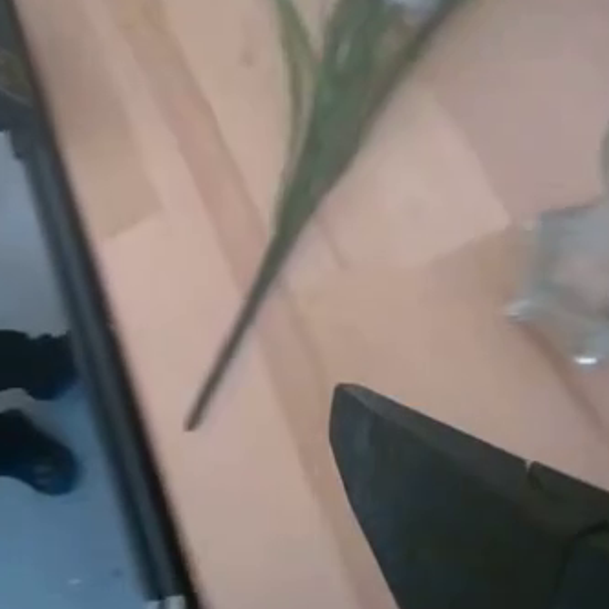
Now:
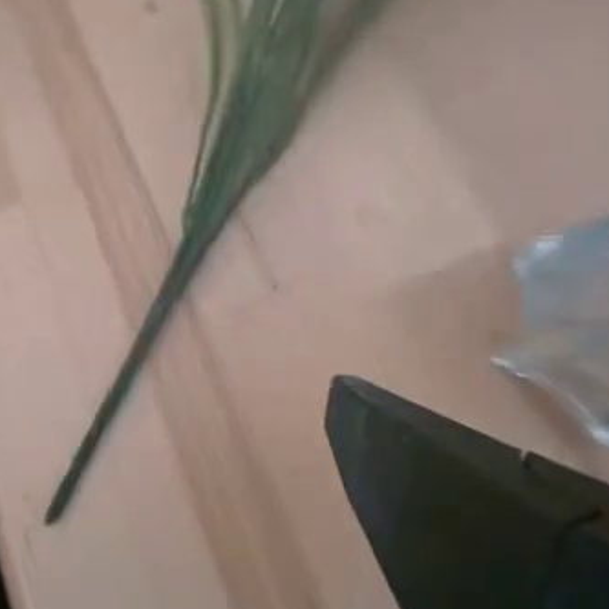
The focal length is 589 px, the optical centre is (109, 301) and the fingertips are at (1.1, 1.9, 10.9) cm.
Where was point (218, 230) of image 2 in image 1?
[301, 227]
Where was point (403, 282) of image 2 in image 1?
[439, 256]
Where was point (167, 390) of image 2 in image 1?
[267, 342]
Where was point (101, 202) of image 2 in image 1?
[217, 209]
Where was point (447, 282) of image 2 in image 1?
[472, 255]
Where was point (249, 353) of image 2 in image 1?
[325, 313]
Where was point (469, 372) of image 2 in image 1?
[482, 320]
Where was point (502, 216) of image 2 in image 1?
[511, 203]
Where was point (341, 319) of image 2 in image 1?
[391, 286]
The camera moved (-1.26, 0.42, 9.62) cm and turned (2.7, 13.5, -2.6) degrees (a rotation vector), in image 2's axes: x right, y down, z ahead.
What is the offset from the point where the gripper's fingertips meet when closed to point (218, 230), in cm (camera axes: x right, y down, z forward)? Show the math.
In image 1: (301, 227)
Lens distortion: small
Without the rotation = (301, 227) rotated by (-2.7, -13.5, 2.6) degrees = (158, 263)
Parallax in x = 158 - 218 = -60 px
Pixels from centre = 158 - 109 = 49 px
Depth = (focal length * move right - pixels from centre * move ahead) / parallax = (589 * (-1.26) - 49 * 9.62) / (-60) = (-742.14 - 471.38) / (-60) = -1213.52 / (-60) = 20.2 cm
Right of the camera = (x - centre x) * depth / focal length = (218 - 109) * 20.2 / 589 = 3.7 cm
Down from the camera = (y - centre y) * depth / focal length = (230 - 301) * 20.2 / 589 = -2.4 cm
Offset = (right, down, depth) - fingertips = (3.7, -2.4, 20.2) - (1.1, 1.9, 10.9) = (2.6, -4.3, 9.3) cm
Is that point where the fingertips would close? no
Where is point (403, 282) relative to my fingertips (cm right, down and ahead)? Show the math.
In image 1: (439, 256)
Lens distortion: small
Without the rotation = (439, 256) rotated by (-2.7, -13.5, 2.6) degrees = (276, 297)
Parallax in x = 276 - 403 = -127 px
Pixels from centre = 276 - 109 = 167 px
Depth = (focal length * move right - pixels from centre * move ahead) / parallax = (589 * (-1.26) - 167 * 9.62) / (-127) = (-742.14 - 1606.54) / (-127) = -2348.68 / (-127) = 18.5 cm
Right of the camera = (x - centre x) * depth / focal length = (403 - 109) * 18.5 / 589 = 9.2 cm
Down from the camera = (y - centre y) * depth / focal length = (282 - 301) * 18.5 / 589 = -0.6 cm
Offset = (right, down, depth) - fingertips = (9.2, -0.6, 18.5) - (1.1, 1.9, 10.9) = (8.1, -2.5, 7.6) cm
Is that point where the fingertips would close? no
